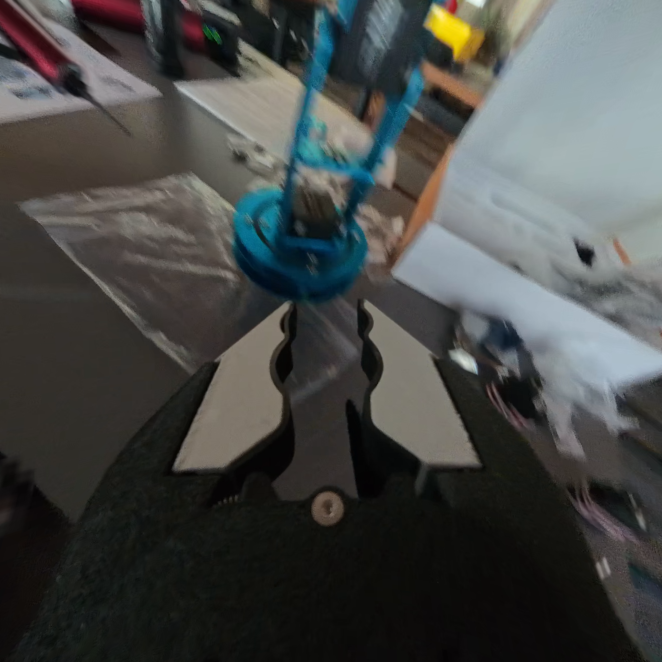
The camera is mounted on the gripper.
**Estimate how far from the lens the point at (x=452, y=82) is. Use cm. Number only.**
95.8

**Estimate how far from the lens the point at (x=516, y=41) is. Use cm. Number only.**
381.2

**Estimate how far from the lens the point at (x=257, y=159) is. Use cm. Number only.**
41.0

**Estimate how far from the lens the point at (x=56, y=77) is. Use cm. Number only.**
15.6

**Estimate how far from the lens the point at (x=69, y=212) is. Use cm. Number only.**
26.7

